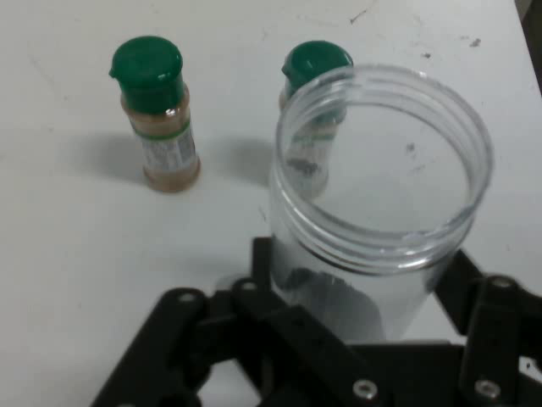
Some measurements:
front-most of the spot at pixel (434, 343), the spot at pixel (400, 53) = The spot at pixel (434, 343)
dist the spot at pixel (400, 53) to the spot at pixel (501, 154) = 4.6 in
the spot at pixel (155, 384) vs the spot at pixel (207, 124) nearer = The spot at pixel (155, 384)
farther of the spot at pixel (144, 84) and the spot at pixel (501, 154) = The spot at pixel (501, 154)
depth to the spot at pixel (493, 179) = 14.0 in
